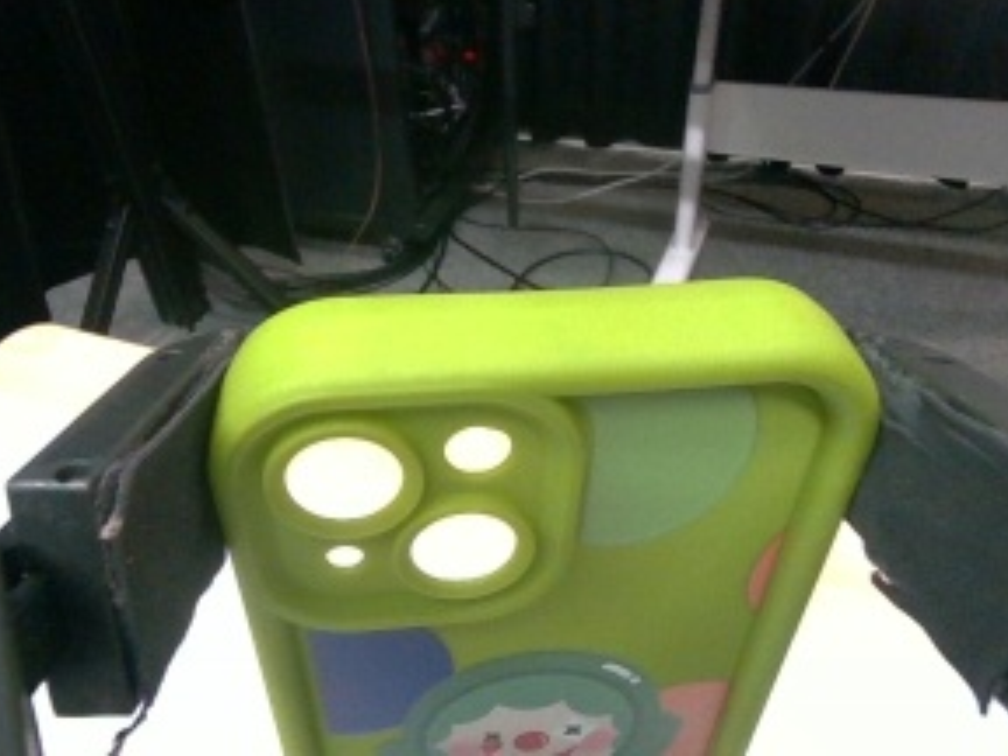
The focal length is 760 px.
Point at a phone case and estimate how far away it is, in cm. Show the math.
Location: (537, 474)
Endpoints: (222, 518), (838, 518)
Apparent size = 838 − 222 = 616 px
True size ≈ 6.9 cm
Depth = focal length × true size ÷ apparent size = 760 × 6.9 ÷ 616 = 8.5 cm
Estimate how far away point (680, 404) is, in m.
0.079
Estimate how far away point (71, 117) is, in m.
1.398
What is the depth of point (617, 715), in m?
0.106
